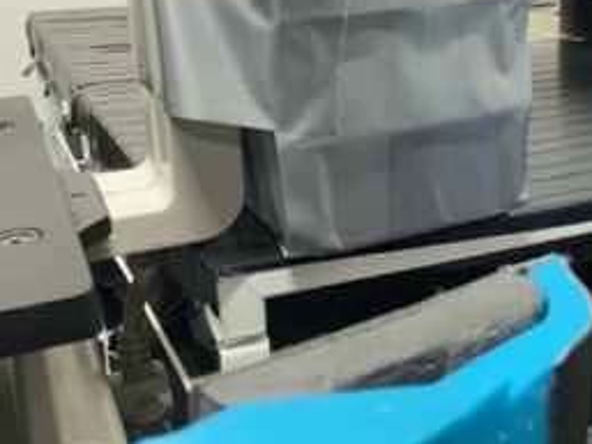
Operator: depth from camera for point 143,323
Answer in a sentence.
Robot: The camera sees point 143,323 at a depth of 38.5 centimeters.
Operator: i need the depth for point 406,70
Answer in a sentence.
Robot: From the viewpoint of this photo, point 406,70 is 29.7 centimeters away.
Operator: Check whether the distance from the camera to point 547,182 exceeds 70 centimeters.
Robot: no
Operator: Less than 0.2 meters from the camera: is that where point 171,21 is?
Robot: no
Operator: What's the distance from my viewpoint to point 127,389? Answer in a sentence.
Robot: The camera is separated from point 127,389 by 37.8 centimeters.
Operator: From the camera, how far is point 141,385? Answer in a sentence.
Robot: Point 141,385 lies at roughly 38.2 centimeters from the camera.
